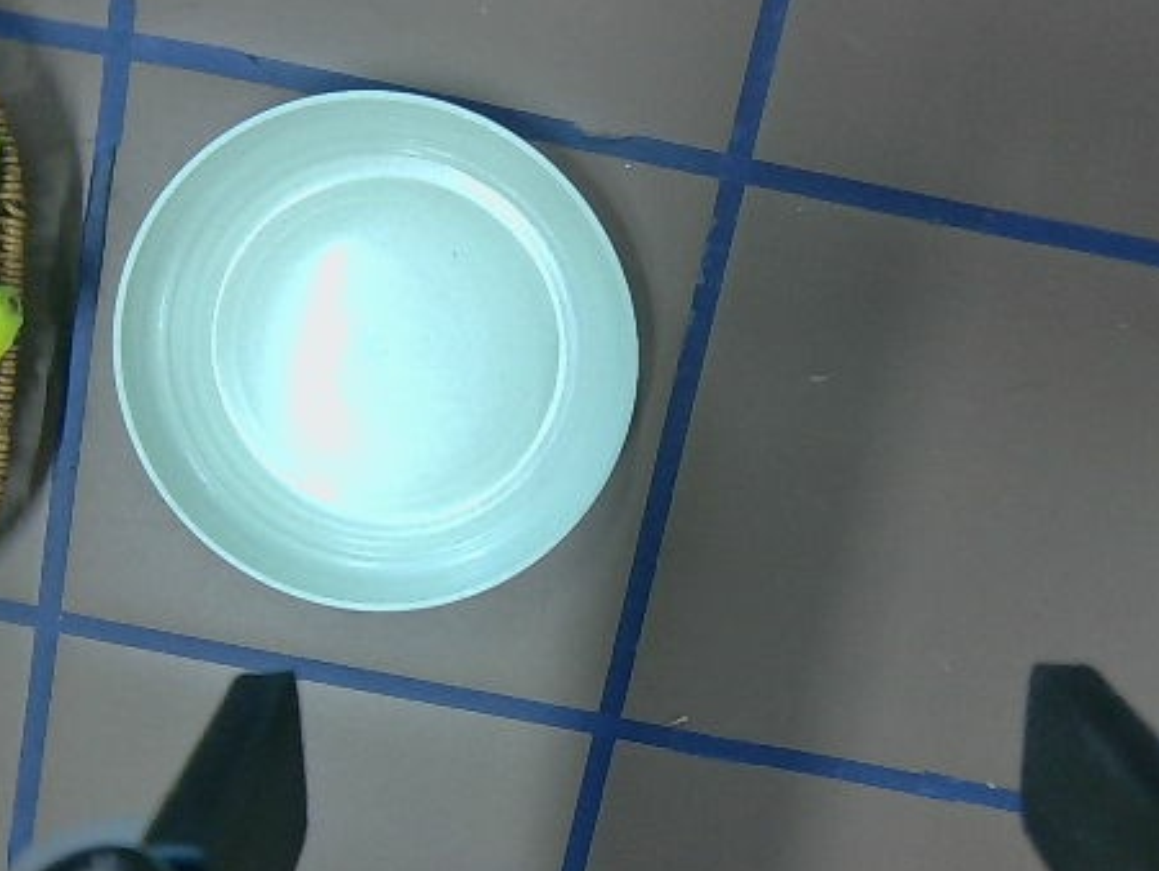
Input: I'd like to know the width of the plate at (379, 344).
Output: The plate at (379, 344): about 19.6 centimeters.
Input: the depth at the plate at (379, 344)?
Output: Somewhere near 46.8 centimeters.
